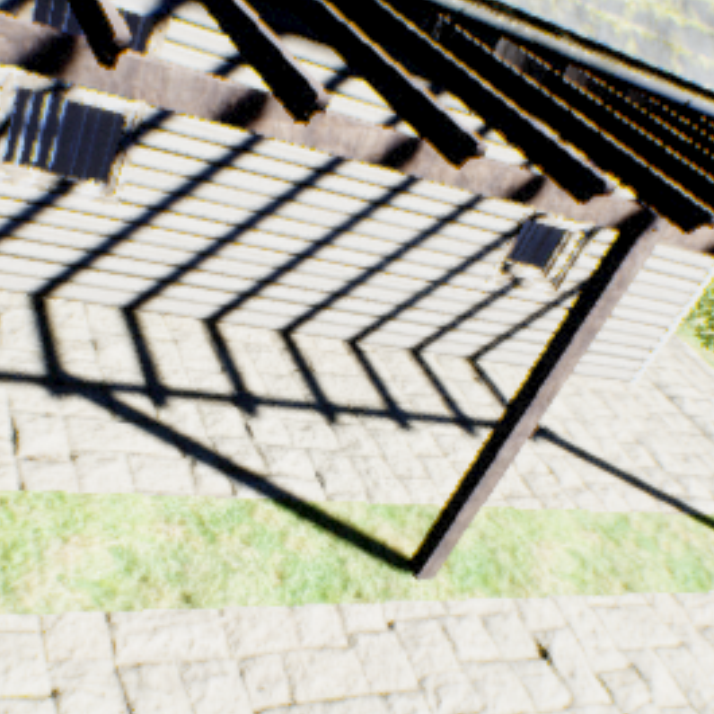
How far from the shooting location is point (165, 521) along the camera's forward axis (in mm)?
5721

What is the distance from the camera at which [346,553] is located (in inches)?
245

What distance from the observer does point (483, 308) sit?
948 centimetres

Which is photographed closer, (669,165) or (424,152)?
(424,152)

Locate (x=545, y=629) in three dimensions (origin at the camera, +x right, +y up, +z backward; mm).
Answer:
(1411, -2073, -6439)

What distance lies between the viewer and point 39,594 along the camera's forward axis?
4801mm

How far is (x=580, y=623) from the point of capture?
6.67 metres

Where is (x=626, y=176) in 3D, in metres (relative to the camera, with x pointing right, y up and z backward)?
(1.56, 1.03, -5.21)

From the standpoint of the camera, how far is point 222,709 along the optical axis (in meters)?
4.66

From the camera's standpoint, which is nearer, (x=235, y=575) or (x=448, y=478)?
(x=235, y=575)

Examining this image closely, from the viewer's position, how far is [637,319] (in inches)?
417

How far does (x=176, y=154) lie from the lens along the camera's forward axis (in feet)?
23.2

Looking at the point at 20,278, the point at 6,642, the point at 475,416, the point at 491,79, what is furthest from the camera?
the point at 475,416

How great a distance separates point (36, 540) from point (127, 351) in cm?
238

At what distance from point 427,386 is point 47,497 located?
443 cm

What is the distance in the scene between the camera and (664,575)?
25.5 ft

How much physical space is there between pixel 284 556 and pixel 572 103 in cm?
403

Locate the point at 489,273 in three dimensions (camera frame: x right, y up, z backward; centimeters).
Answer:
(136, 83, -920)

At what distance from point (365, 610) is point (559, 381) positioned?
2011 millimetres

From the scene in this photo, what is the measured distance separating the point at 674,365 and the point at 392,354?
5389 mm

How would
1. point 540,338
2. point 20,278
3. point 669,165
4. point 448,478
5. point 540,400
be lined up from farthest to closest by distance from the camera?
point 540,338, point 448,478, point 20,278, point 669,165, point 540,400

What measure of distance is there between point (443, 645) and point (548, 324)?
5056mm

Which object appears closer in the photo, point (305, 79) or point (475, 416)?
point (305, 79)
